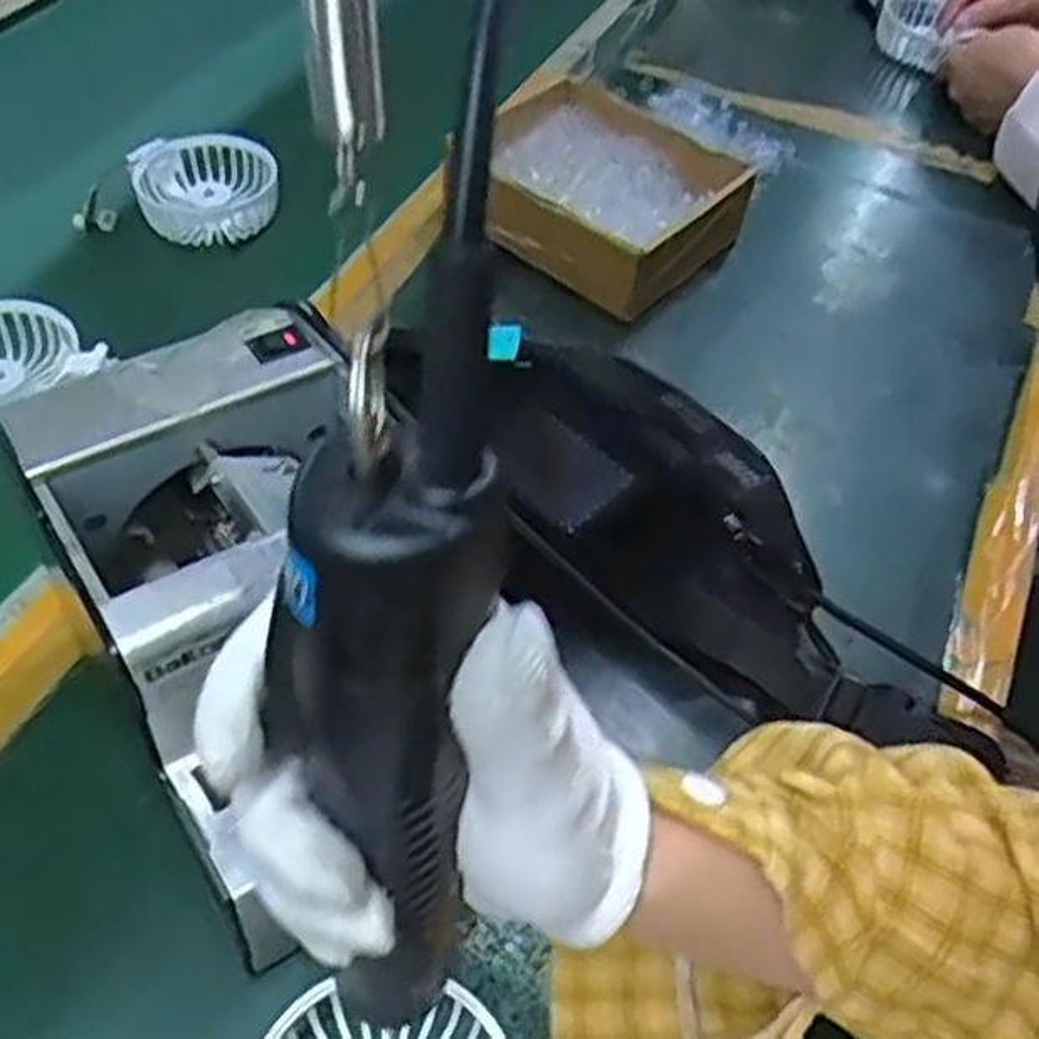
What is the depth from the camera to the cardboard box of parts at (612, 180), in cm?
68.4
